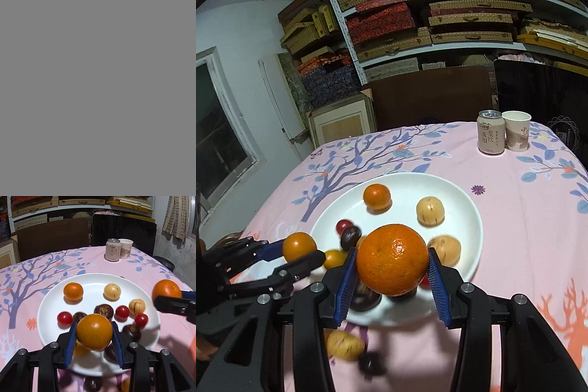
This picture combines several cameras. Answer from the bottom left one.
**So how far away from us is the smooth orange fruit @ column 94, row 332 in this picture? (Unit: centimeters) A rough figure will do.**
9 cm

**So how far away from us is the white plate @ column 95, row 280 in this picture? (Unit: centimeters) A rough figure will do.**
31 cm

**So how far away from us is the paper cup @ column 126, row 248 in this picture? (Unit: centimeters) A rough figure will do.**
43 cm

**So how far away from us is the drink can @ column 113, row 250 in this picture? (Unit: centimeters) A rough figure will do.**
41 cm

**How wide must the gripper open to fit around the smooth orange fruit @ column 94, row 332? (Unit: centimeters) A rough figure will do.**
4 cm

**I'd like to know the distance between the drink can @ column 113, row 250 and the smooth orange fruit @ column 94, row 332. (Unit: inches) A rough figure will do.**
16 in

